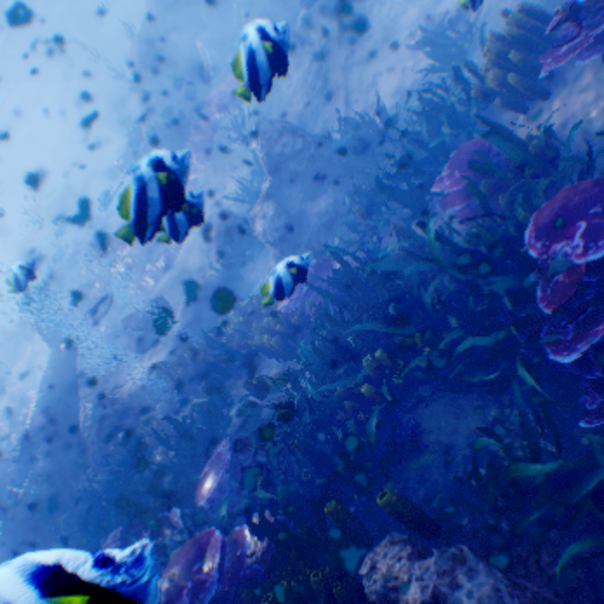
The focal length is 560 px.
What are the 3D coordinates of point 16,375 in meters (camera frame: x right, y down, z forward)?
(-19.05, 5.24, 37.70)

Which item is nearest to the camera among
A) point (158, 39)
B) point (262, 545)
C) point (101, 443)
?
point (262, 545)

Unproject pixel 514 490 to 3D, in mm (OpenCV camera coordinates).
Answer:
(1757, 1567, 4331)

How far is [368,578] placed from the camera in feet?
13.4

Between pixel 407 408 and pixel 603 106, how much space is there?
3806 millimetres

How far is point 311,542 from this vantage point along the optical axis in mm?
5240

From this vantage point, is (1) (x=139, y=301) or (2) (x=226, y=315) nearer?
(2) (x=226, y=315)

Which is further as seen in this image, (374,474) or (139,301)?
(139,301)

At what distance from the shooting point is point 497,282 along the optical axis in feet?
18.5

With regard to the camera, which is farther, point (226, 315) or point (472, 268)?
point (226, 315)

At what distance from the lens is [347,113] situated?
48.7 feet

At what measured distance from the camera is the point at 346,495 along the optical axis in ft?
19.4

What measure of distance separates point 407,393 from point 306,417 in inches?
48.8

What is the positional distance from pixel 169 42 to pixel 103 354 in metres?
13.9

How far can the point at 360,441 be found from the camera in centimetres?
617

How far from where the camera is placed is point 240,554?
5148mm

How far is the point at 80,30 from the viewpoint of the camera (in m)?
56.2

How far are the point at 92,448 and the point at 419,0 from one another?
44.4 feet

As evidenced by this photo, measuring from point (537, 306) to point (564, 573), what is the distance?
2319 millimetres

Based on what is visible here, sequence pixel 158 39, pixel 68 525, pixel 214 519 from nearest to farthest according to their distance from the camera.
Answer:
pixel 214 519 < pixel 68 525 < pixel 158 39

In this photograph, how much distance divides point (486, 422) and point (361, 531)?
1.63m

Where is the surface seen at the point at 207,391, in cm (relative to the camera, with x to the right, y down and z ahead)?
(-176, 175, 1036)

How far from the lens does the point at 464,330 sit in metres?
5.51
